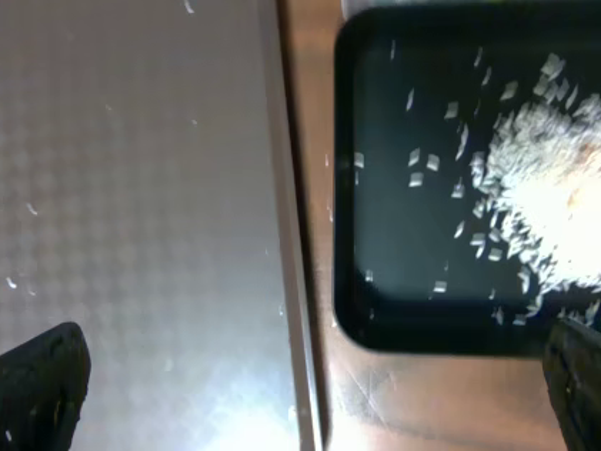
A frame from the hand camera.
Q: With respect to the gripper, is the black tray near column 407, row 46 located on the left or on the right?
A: The answer is right.
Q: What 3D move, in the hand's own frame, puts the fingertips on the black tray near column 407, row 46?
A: The gripper should go 0.060 m right, 0.035 m up and 0.222 m forward.
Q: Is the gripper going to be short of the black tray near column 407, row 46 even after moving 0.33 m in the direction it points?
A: No
